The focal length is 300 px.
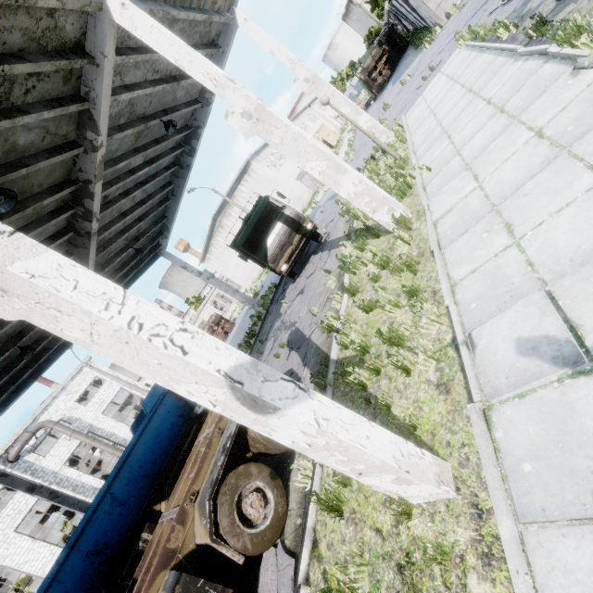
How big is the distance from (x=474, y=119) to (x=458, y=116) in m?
1.25

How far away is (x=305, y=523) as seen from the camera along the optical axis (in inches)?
170

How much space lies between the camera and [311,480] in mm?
4742

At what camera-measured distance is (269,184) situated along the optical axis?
32094 millimetres

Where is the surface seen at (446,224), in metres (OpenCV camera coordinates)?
(2.82, -1.35, 5.59)

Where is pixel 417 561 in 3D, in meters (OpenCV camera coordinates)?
(1.15, 2.52, 2.81)

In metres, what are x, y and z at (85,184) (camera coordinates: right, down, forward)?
(-6.18, -3.27, 8.69)

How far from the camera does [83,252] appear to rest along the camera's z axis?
10.6 m

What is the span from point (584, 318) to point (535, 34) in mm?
7559

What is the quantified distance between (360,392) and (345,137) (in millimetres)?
43428

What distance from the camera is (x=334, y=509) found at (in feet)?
12.8

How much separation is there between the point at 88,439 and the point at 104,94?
2814cm

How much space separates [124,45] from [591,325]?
34.8 feet

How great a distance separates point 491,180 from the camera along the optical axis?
507 cm

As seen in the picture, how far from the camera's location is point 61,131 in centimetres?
729

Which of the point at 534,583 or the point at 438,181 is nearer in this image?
the point at 534,583

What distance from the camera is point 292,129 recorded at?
655 cm

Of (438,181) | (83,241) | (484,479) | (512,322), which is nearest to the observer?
(484,479)

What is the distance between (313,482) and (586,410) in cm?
371

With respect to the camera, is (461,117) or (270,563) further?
(461,117)

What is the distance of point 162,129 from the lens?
11.9 meters

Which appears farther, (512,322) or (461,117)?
(461,117)

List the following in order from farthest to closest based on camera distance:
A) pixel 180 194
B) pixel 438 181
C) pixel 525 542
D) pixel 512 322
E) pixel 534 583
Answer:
1. pixel 180 194
2. pixel 438 181
3. pixel 512 322
4. pixel 525 542
5. pixel 534 583
